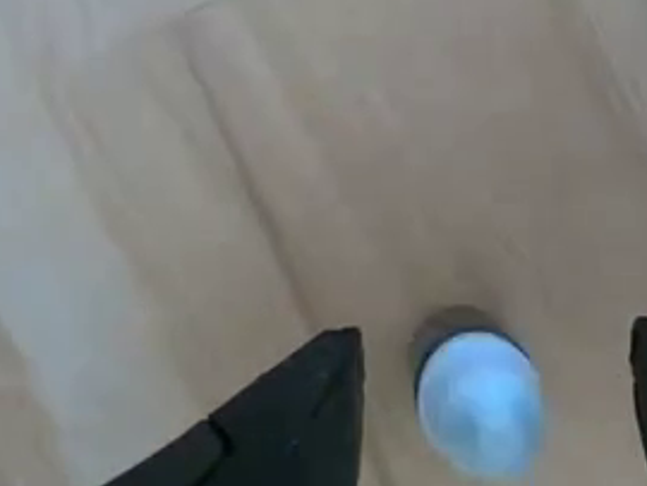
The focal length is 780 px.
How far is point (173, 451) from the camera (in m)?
0.069
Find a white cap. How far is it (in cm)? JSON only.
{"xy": [492, 434], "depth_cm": 10.6}
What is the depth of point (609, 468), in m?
0.141
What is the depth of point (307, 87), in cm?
13.7
